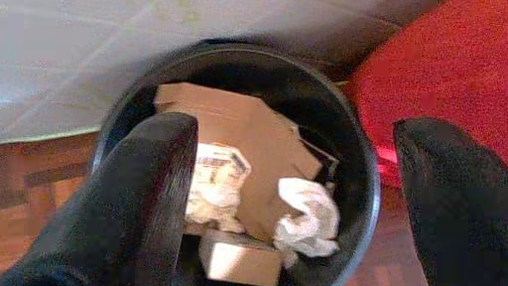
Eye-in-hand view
> In a top-bottom mirrored copy of this photo, which side shows the black round bin at 360,169, right or left?
right
> If only the left half of the picture were blacked out, would the black round bin at 360,169 be mostly blacked out too?
no
